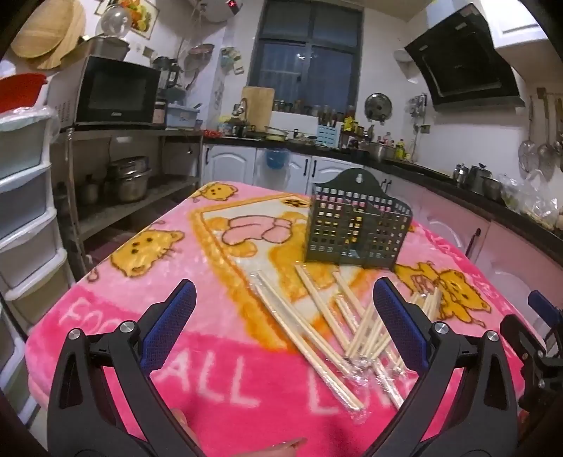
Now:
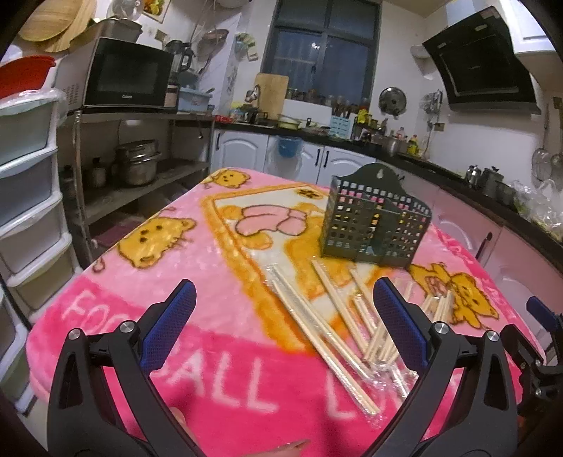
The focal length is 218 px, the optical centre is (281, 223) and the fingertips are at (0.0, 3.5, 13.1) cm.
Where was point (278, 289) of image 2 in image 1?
[261, 293]
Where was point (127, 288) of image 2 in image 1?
[120, 295]
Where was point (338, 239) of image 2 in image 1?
[321, 243]
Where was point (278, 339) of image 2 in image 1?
[261, 339]
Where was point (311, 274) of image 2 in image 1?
[294, 278]
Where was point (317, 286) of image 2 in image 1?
[300, 289]
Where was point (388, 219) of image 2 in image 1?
[370, 221]
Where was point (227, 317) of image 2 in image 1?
[212, 319]
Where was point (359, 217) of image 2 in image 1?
[340, 221]
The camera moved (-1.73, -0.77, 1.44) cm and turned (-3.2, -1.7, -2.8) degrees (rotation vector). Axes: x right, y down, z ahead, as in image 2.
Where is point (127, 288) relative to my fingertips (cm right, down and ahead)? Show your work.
Same point in image 1: (120, 295)
Lens distortion: too large to triangulate
Depth by eye: about 19.9 cm
Right of the camera: about -18.0 cm
Down from the camera: about 7.5 cm
Offset = (right, down, depth) - fingertips = (-18.0, 7.5, 19.9) - (0.0, 3.5, 13.1) = (-18.0, 4.0, 6.8) cm
If I closed now, would that point be between the fingertips? no
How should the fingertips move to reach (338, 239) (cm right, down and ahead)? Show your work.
Same point in image 1: (321, 243)
Lens distortion: too large to triangulate
Depth by eye: about 33.4 cm
Right of the camera: about 9.0 cm
Down from the camera: about 2.4 cm
Offset = (right, down, depth) - fingertips = (9.0, 2.4, 33.4) - (0.0, 3.5, 13.1) = (9.0, -1.1, 20.3) cm
If I closed now, would that point be between the fingertips? no
